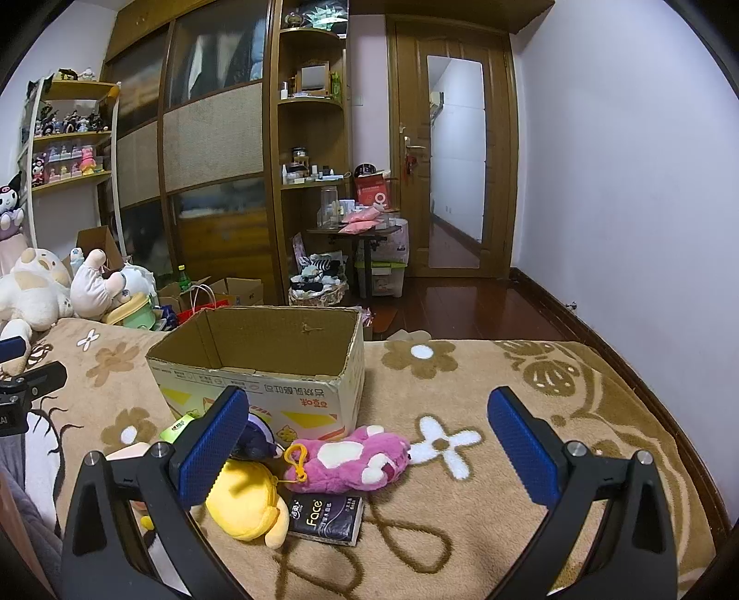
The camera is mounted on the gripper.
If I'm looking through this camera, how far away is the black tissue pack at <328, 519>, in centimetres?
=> 19.0 centimetres.
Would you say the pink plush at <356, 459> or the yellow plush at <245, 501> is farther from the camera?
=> The pink plush.
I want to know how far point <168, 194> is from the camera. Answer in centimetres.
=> 121.9 centimetres.
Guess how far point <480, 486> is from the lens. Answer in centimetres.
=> 22.6 centimetres.
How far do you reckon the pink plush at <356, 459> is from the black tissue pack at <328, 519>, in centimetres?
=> 6.3 centimetres.
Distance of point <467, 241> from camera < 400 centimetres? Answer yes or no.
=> Yes.
